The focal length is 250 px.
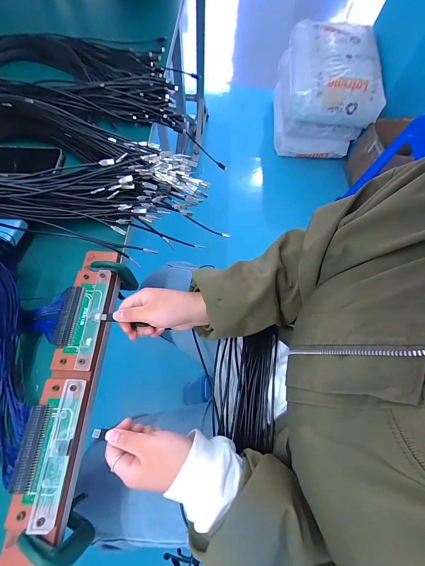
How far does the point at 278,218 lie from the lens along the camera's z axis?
1775 mm

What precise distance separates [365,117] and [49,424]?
171.8cm

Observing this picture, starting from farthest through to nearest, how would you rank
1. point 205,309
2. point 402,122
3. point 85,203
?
1. point 402,122
2. point 85,203
3. point 205,309

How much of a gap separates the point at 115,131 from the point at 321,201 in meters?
1.557

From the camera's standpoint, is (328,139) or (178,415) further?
(328,139)

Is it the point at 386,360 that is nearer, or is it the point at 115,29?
the point at 386,360

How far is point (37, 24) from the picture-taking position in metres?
0.796

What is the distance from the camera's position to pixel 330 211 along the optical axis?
35.4 cm

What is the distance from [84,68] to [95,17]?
538 millimetres

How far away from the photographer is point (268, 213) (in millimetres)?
1743

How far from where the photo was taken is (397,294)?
0.207 meters

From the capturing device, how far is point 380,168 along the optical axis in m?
1.209

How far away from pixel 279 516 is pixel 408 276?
24.4 centimetres

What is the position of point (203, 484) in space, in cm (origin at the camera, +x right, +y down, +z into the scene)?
(-0.9, 20.9, 26.3)

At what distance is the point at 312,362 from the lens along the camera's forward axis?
247 millimetres

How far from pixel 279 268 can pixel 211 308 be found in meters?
0.113

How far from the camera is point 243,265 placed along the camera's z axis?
1.224 ft

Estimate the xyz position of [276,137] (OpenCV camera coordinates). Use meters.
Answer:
(0.379, -0.858, 1.496)

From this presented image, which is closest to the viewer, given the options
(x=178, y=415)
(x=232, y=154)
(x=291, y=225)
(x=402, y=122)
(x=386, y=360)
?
(x=386, y=360)

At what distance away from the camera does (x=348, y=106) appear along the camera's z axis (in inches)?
49.71

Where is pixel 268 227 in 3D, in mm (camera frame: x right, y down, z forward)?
(394, -394, 1782)

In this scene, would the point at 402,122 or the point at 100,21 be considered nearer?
the point at 100,21

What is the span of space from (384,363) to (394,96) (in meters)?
1.689
